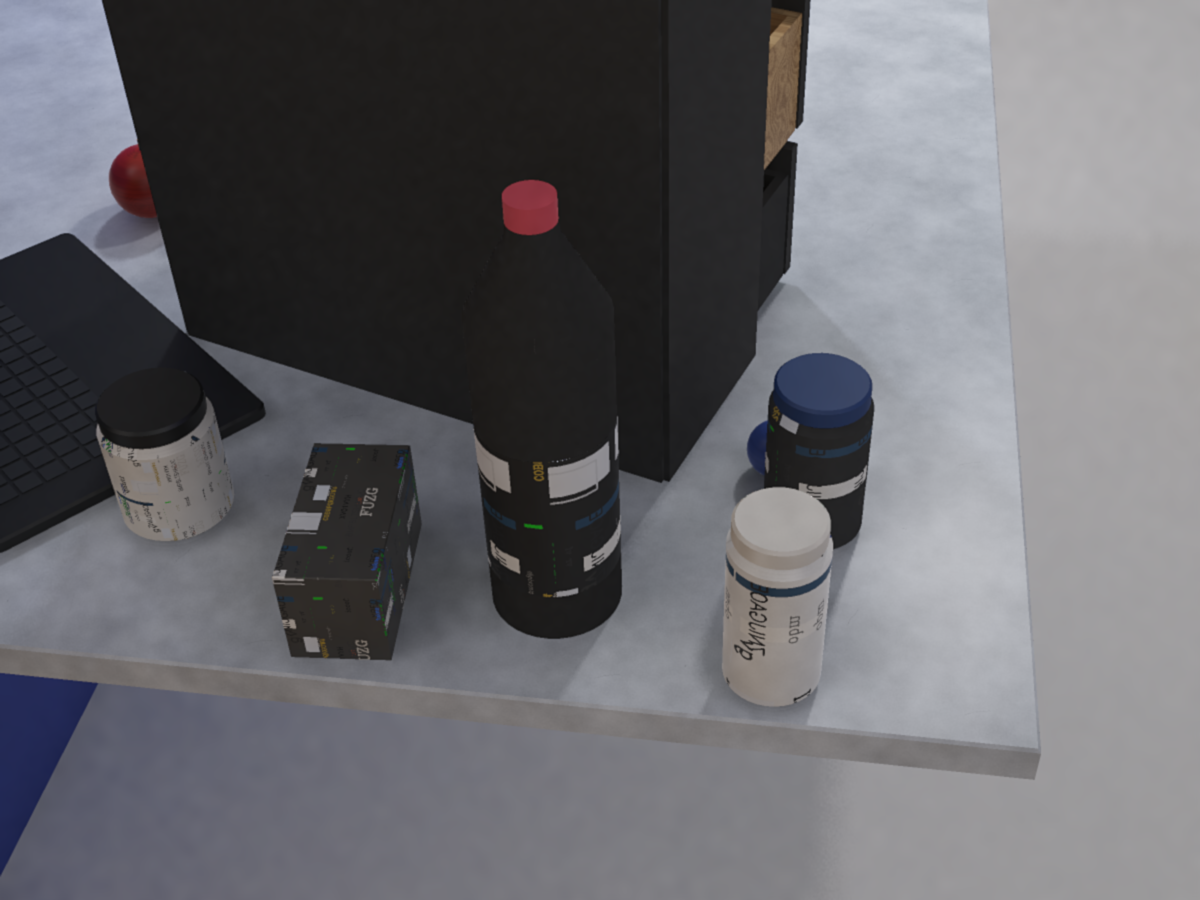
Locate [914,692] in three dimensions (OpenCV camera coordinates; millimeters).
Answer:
(197, 152, 979)

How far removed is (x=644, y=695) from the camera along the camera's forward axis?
3.227ft

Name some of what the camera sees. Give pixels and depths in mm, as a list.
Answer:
- jar (822, 436): 998 mm

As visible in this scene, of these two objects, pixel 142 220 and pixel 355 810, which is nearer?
pixel 142 220

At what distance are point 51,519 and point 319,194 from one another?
0.299 meters

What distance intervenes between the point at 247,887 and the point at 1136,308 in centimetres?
179.5

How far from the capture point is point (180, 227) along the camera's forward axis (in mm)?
1202

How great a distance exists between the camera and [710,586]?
1.052 meters

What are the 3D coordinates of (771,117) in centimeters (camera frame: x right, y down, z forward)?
(12.7, -24.7, 116.1)

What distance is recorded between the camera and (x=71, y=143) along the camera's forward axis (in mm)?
1523

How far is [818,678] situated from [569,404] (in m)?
0.243

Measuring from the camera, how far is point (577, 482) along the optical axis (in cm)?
93.6

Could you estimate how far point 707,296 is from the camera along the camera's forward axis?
109.2cm

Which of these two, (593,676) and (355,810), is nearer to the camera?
(593,676)

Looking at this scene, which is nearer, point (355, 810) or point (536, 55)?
point (536, 55)

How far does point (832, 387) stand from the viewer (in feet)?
3.299

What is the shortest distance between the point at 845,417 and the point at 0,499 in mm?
602

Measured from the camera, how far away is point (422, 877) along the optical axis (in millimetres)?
1929
